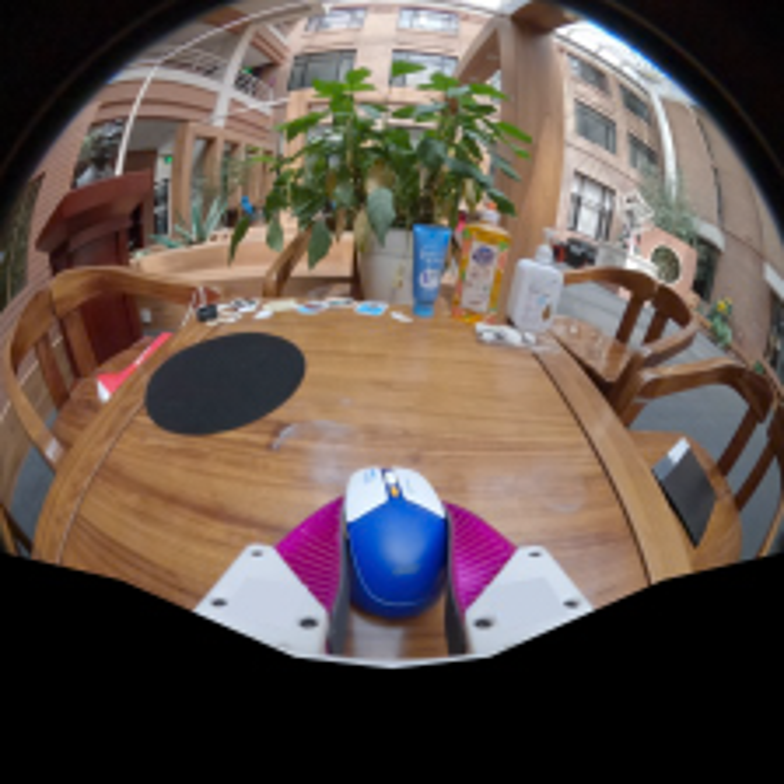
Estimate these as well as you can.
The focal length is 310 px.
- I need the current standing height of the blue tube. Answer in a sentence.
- The blue tube stands 15.1 centimetres high.
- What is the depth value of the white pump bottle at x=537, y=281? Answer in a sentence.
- The depth of the white pump bottle at x=537, y=281 is 46.9 centimetres.
